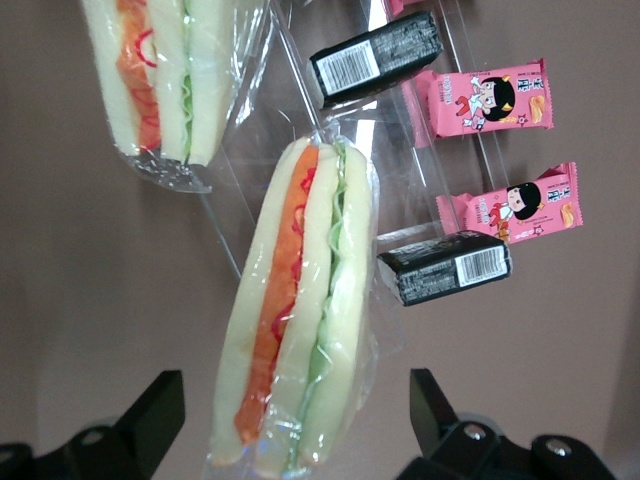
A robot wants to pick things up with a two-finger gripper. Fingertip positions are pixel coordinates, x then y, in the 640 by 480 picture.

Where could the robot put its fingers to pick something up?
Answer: [[382, 297], [489, 230]]

